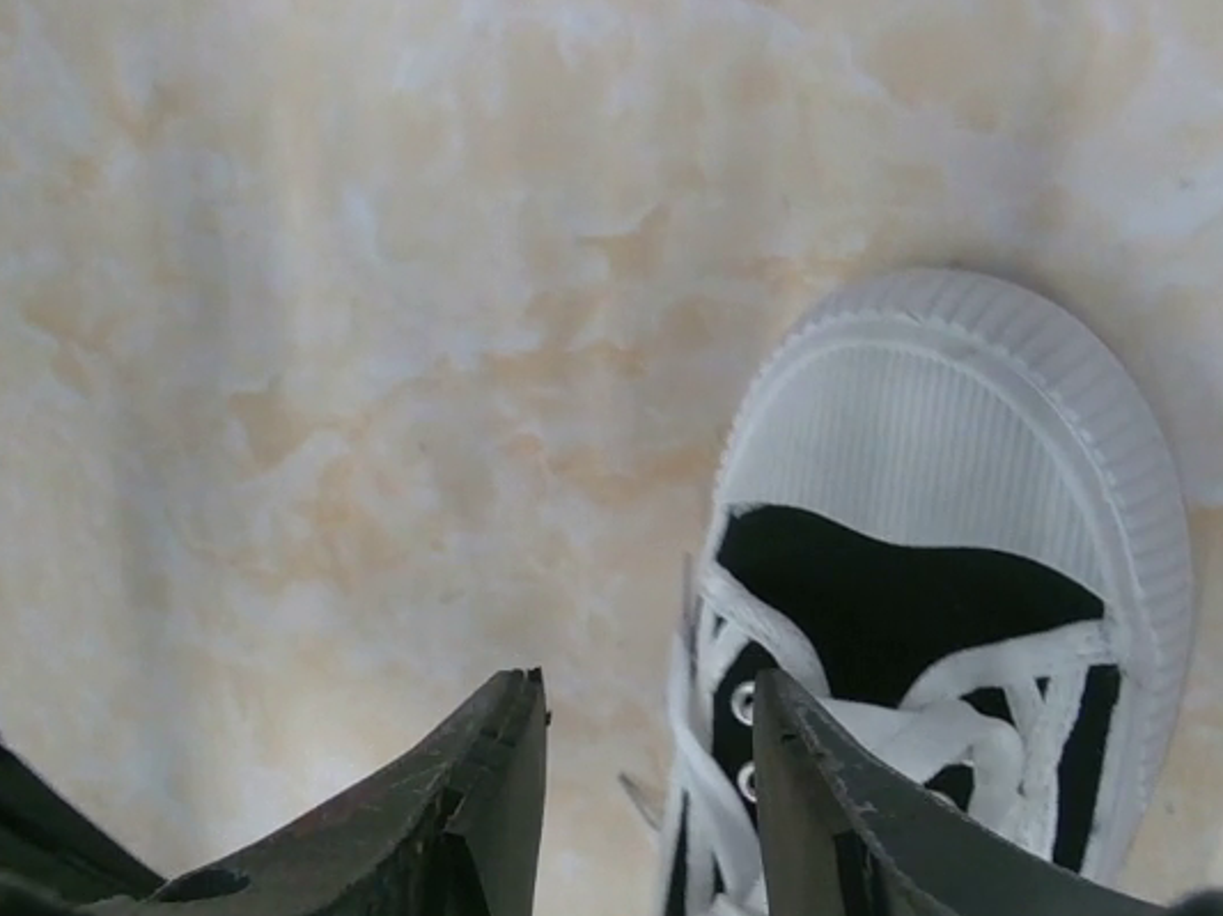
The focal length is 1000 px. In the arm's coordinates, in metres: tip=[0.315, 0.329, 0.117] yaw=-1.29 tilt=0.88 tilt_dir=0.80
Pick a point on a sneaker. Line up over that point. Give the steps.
Sneaker: pixel (941, 568)
Going straight down, the gripper lands at: (787, 626)
Gap right in the picture ≈ 0.029 m
Gap up in the picture ≈ 0.014 m
Picture right, in the arm's axes = (cos(yaw), sin(yaw)) = (cos(-1.29), sin(-1.29)) = (0.277, -0.961)
Picture up, in the arm's axes = (-sin(yaw), cos(yaw)) = (0.961, 0.277)
Move = gap right × picture right + gap up × picture up = 0.029 × (0.277, -0.961) + 0.014 × (0.961, 0.277) = (0.021, -0.024) m
Goal = tip + move = (0.315, 0.329) + (0.021, -0.024) = (0.336, 0.305) m
Length of the move = √(0.021² + (-0.024)²) = 0.032 m
Lined up before the move (within 0.02 m)? 0.032 ≥ 0.02, so no
